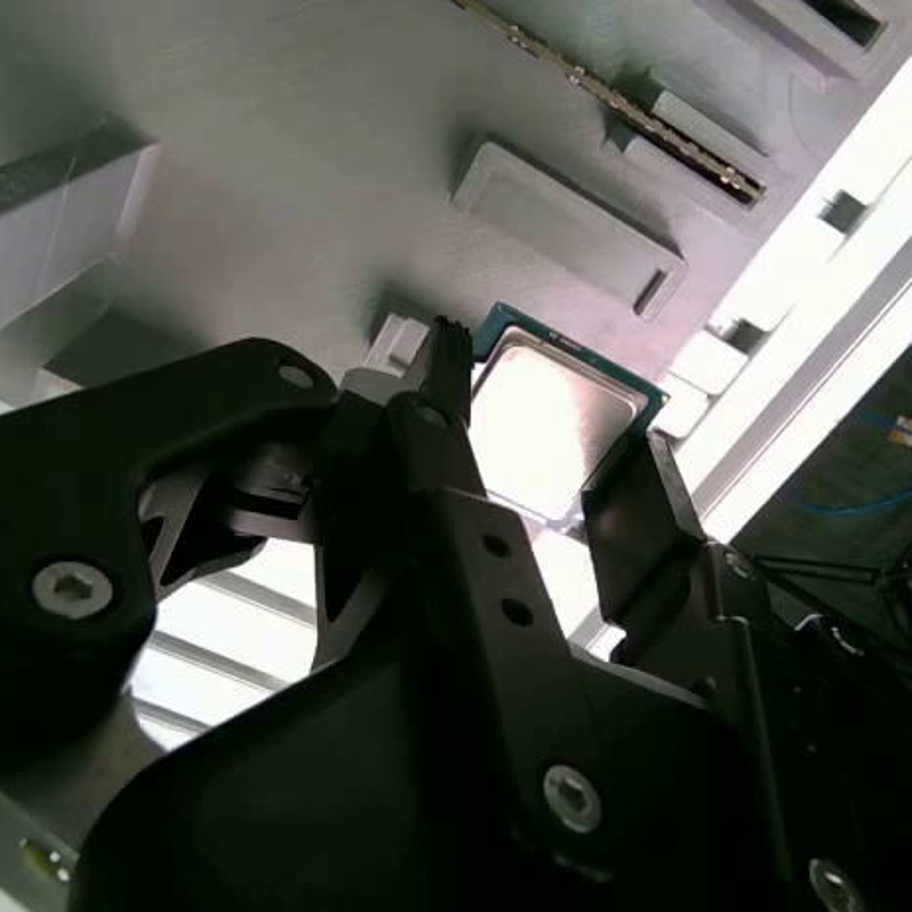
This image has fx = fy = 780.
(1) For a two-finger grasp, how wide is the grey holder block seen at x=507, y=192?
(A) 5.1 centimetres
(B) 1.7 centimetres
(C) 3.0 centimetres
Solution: B
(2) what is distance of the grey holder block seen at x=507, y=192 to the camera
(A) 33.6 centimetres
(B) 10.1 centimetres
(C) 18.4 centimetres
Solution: C
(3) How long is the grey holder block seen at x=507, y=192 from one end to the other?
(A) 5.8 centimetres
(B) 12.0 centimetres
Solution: A
